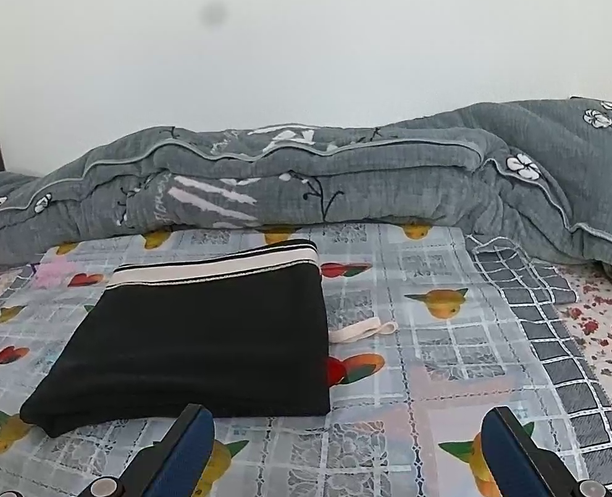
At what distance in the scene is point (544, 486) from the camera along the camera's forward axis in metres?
0.060

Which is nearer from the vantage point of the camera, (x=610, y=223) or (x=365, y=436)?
(x=365, y=436)

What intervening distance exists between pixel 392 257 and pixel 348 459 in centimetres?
38.4

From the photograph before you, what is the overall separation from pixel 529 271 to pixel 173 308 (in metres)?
0.501

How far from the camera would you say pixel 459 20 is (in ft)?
2.475

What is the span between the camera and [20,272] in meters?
0.731

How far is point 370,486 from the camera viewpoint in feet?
0.771

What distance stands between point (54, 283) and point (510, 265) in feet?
2.728

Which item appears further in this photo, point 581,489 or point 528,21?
point 528,21

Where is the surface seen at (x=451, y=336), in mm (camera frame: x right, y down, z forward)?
(157, 93, 383)

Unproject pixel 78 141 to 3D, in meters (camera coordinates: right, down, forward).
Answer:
(-0.700, -0.354, 0.997)

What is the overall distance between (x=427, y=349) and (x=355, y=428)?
12.9 centimetres

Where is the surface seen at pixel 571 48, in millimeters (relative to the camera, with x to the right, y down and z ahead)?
(657, -563, 720)

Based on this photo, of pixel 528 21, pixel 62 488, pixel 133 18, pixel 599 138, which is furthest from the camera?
pixel 133 18

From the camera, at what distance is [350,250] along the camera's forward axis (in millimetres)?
627

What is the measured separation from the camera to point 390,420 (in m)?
0.284

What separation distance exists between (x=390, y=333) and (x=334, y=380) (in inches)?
3.77

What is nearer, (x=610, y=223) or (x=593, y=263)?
(x=610, y=223)

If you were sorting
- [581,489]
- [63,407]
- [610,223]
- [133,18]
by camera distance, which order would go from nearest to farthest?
1. [581,489]
2. [63,407]
3. [610,223]
4. [133,18]

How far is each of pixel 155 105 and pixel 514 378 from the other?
1.015 m

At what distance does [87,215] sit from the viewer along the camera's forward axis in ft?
2.515

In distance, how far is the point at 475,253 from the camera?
1.887ft

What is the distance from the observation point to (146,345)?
399 millimetres
